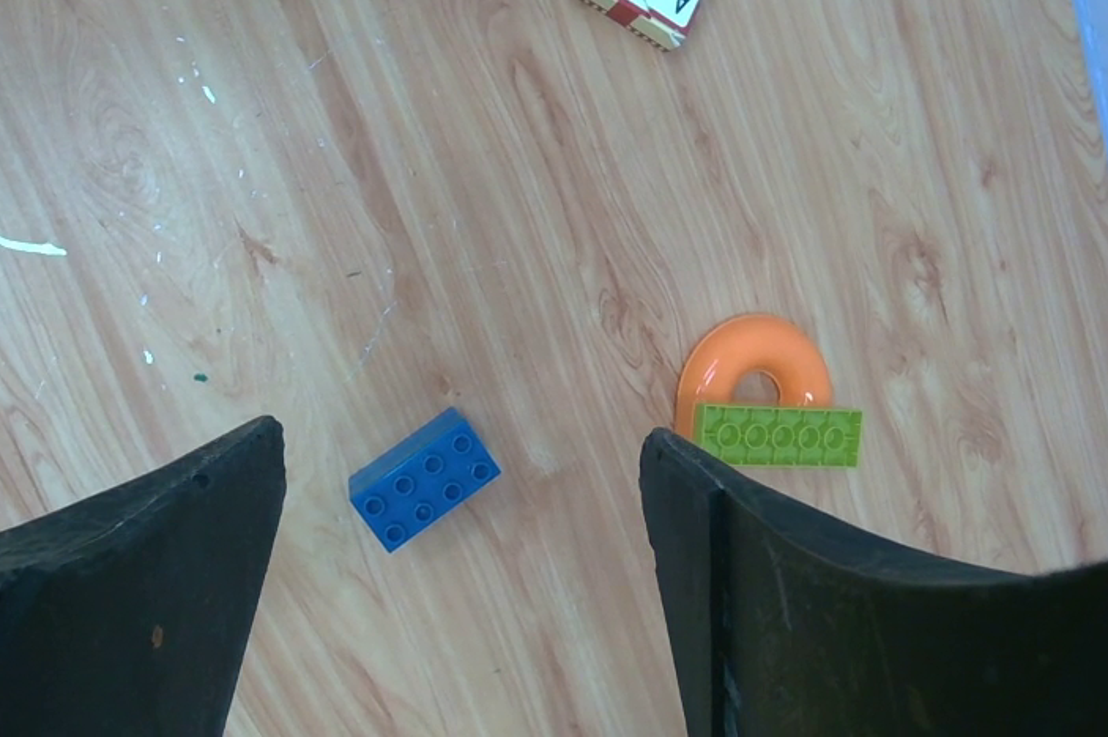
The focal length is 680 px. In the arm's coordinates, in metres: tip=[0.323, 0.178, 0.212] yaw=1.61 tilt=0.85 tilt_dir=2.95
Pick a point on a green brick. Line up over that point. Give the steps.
Green brick: at (757, 437)
Where the gripper would land: (381, 371)
Offset right in the image ≈ 0.193 m
Offset up in the image ≈ -0.037 m
Image right, in the arm's axes = (cos(yaw), sin(yaw)) = (cos(1.61), sin(1.61)) = (-0.039, 0.999)
Image up, in the arm's axes = (-sin(yaw), cos(yaw)) = (-0.999, -0.039)
Move = offset right * image right + offset up * image up = 0.193 * (-0.039, 0.999) + (-0.037) * (-0.999, -0.039) = (0.029, 0.194) m
Target = tip + move = (0.323, 0.178) + (0.029, 0.194) = (0.352, 0.372) m
Length of the move = sqrt(0.029^2 + 0.194^2) = 0.196 m
Lined up before the move (within 0.02 m)? 0.196 >= 0.02, so no
